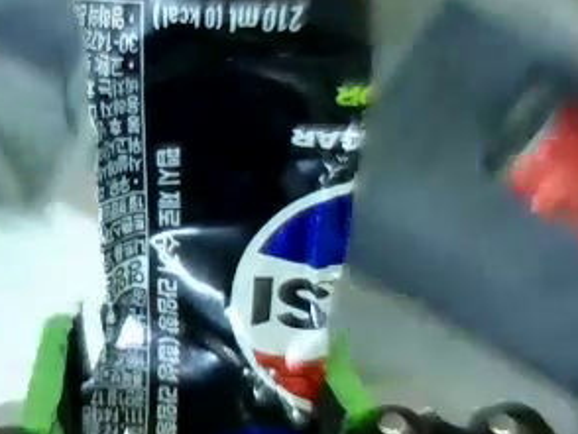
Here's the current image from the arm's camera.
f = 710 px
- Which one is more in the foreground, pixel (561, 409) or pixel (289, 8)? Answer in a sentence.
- It's pixel (289, 8).
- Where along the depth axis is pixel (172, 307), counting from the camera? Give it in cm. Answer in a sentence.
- It's roughly 11.6 centimeters from the lens.
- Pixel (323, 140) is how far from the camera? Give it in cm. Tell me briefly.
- Looks like 10.8 centimeters.
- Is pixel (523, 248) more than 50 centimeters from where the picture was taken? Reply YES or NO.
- NO
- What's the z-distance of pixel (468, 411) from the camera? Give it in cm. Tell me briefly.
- Depth: 39.2 centimeters.
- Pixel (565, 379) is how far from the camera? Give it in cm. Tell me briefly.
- 40.2 centimeters, roughly.
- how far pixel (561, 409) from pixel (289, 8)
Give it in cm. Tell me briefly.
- Roughly 37.5 centimeters.
